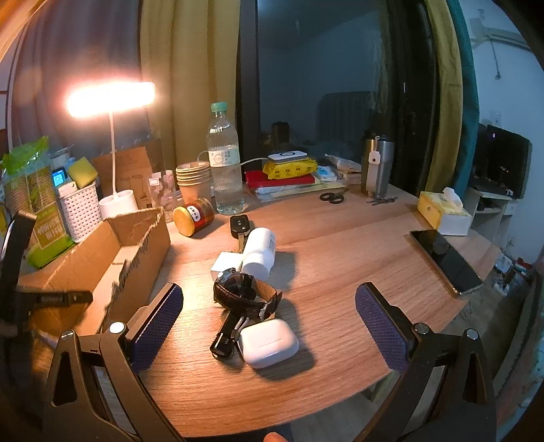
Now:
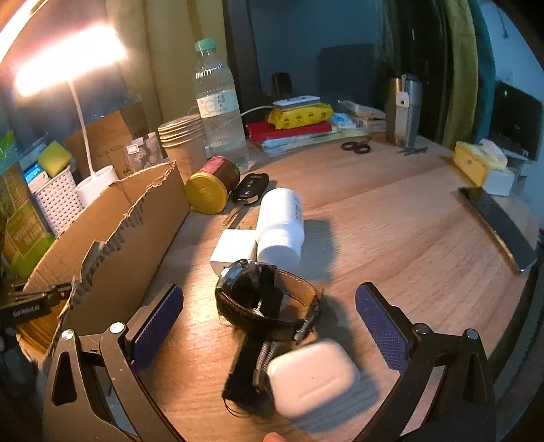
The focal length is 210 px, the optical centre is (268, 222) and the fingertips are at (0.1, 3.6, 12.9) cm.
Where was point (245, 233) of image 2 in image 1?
[235, 255]
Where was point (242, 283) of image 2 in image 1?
[231, 282]
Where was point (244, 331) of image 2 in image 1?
[229, 309]
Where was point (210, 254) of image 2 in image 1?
[211, 266]
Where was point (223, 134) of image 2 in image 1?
[226, 180]
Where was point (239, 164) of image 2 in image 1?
[236, 206]
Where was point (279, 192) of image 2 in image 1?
[260, 230]
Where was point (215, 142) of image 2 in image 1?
[219, 186]
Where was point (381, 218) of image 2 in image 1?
[337, 253]
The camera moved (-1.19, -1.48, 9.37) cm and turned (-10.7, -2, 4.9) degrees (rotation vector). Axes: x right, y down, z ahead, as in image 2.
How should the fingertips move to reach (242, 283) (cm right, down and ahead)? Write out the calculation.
Match in image 1: (231, 282)
Lens distortion: small
Without the rotation = (231, 282) rotated by (10.7, 2, -4.9) degrees = (243, 244)
Parallax in y = 244 - 283 = -39 px
Pixels from centre = 244 - 222 = 22 px
Depth = (focal length * move down - pixels from centre * move ahead) / parallax = (210 * (-1.48) - 22 * 9.37) / (-39) = (-310.8 - 206.14) / (-39) = -516.94 / (-39) = 13.3 cm
Right of the camera = (x - centre x) * depth / focal length = (242 - 268) * 13.3 / 210 = -1.6 cm
Down from the camera = (y - centre y) * depth / focal length = (283 - 222) * 13.3 / 210 = 3.9 cm
From the fingertips = (right, down, depth) - fingertips = (-1.6, 3.9, 13.3) - (0.1, 3.6, 12.9) = (-1.7, 0.3, 0.4) cm
Between the fingers? yes
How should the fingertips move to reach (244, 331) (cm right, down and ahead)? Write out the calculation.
Match in image 1: (229, 309)
Lens distortion: significant, but it mostly cancels in the depth
Without the rotation = (229, 309) rotated by (10.7, 2, -4.9) degrees = (244, 268)
Parallax in y = 268 - 331 = -63 px
Pixels from centre = 268 - 222 = 46 px
Depth = (focal length * move down - pixels from centre * move ahead) / parallax = (210 * (-1.48) - 46 * 9.37) / (-63) = (-310.8 - 431.02) / (-63) = -741.82 / (-63) = 11.8 cm
Right of the camera ≈ -1.5 cm
Down from the camera ≈ 6.8 cm
From the fingertips = (right, down, depth) - fingertips = (-1.5, 6.8, 11.8) - (0.1, 3.6, 12.9) = (-1.6, 3.2, -1.1) cm
Between the fingers? no
